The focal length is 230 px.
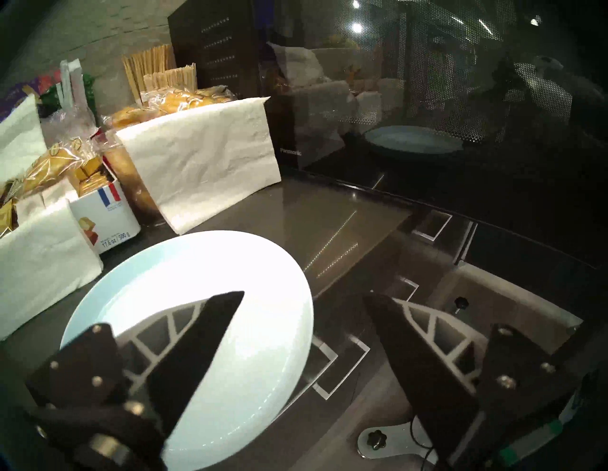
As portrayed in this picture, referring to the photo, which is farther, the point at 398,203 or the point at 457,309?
the point at 457,309

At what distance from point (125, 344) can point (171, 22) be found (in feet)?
2.057

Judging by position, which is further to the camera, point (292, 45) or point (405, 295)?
point (405, 295)

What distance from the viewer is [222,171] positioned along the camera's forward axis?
0.275m

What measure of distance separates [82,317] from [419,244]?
0.450 m

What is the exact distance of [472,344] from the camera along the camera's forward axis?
0.068 m

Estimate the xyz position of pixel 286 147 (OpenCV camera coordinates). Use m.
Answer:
(-0.023, -0.127, 0.335)

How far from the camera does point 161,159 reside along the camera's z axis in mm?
215

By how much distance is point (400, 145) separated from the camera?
23.2 cm

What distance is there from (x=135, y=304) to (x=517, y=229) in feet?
1.148

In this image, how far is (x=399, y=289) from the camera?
435 millimetres

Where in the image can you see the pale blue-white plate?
[183, 279]

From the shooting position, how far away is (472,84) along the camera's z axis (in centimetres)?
16.3

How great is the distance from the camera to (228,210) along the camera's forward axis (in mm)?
293

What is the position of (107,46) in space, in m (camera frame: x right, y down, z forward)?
(-0.427, -0.411, 0.364)

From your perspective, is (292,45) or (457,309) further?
(457,309)

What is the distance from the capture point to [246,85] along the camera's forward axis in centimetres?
32.1

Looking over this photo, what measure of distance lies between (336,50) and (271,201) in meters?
0.186
